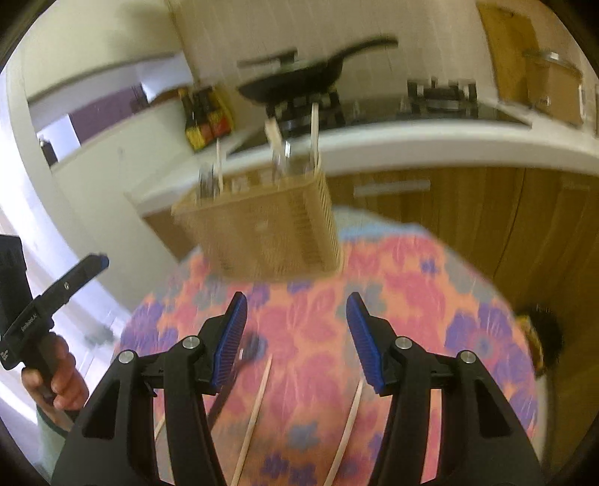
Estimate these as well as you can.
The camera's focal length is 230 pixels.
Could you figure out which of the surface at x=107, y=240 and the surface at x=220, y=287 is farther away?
surface at x=107, y=240
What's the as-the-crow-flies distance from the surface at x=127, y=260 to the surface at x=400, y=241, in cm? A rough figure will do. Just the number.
70
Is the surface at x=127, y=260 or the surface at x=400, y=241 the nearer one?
surface at x=400, y=241
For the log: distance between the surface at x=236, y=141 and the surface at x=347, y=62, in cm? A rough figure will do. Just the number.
52
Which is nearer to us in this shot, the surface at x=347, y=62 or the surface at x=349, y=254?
surface at x=349, y=254
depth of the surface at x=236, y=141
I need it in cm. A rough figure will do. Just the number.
67
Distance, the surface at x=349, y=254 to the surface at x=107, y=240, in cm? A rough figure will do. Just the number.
63
